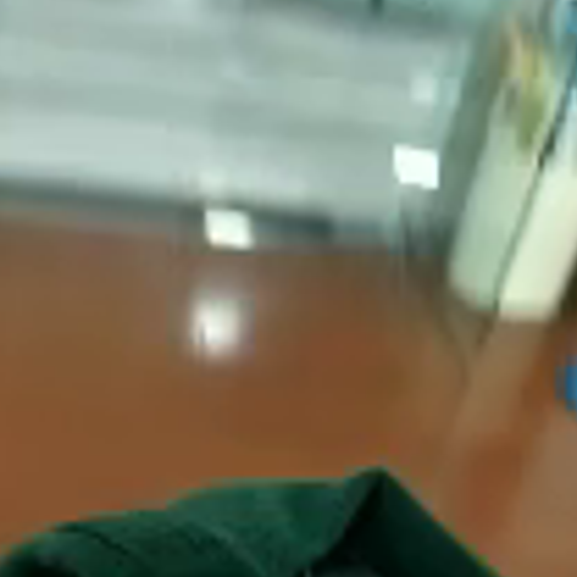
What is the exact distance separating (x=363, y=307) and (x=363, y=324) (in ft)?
0.124

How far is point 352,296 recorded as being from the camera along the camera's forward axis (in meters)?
1.475

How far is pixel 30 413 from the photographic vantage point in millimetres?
1161

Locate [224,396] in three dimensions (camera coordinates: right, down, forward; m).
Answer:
(-0.060, 0.101, 1.243)

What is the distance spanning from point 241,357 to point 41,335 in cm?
19.4

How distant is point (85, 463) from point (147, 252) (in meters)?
0.406

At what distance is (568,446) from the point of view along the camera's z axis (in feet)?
4.193

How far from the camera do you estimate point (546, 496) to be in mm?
1195

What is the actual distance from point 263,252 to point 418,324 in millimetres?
203

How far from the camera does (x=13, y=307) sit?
1316 millimetres

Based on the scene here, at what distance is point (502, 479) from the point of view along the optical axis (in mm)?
1205

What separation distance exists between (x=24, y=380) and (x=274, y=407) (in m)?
0.230

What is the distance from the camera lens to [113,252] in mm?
1456

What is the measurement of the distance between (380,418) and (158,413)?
8.42 inches

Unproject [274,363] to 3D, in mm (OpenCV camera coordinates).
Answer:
(-14, 74, 1314)

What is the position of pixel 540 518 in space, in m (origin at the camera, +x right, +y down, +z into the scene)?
(0.222, 0.203, 1.163)

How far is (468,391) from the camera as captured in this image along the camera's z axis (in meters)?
1.340

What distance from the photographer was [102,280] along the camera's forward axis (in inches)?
55.14
